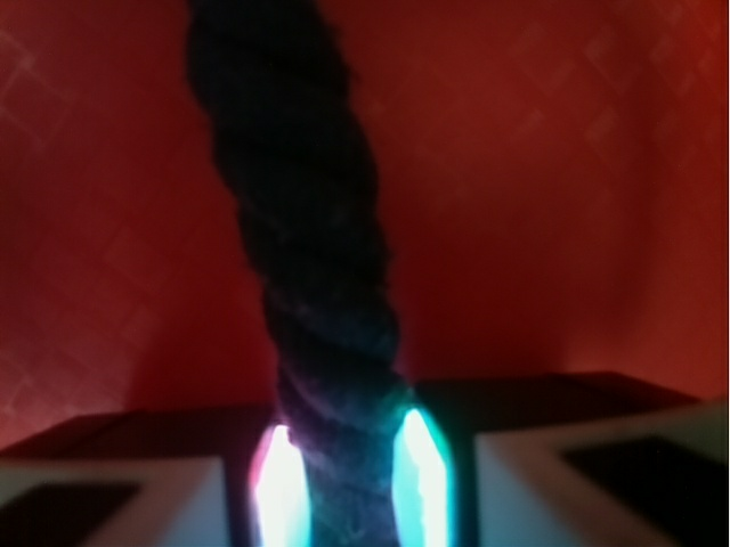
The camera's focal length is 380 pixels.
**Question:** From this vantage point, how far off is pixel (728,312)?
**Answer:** approximately 3.1 inches

